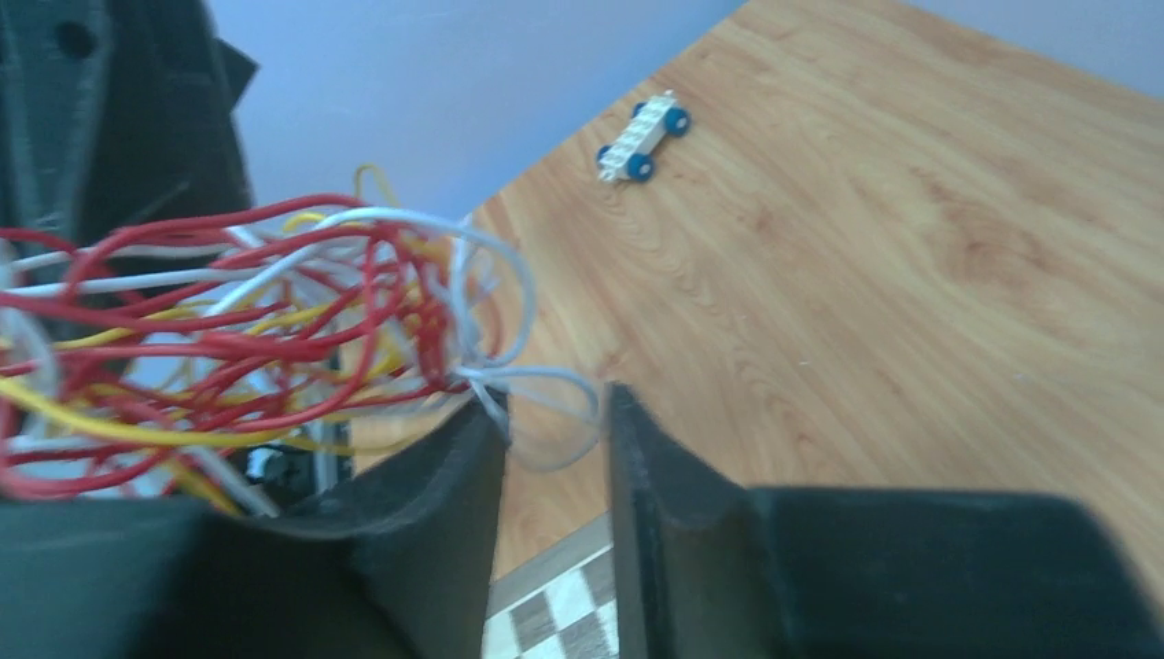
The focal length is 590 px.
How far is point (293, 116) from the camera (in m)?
0.636
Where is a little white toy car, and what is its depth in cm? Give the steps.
Location: (643, 137)
Opposite edges: (610, 182), (676, 101)
Apparent span = √((676 - 610)² + (182 - 101)²) = 104 px
True span ≈ 10.9 cm
Distance from the camera = focal length × true span / apparent span = 590 × 10.9 / 104 = 61.8 cm
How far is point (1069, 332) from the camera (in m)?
0.352
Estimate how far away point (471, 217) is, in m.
0.733
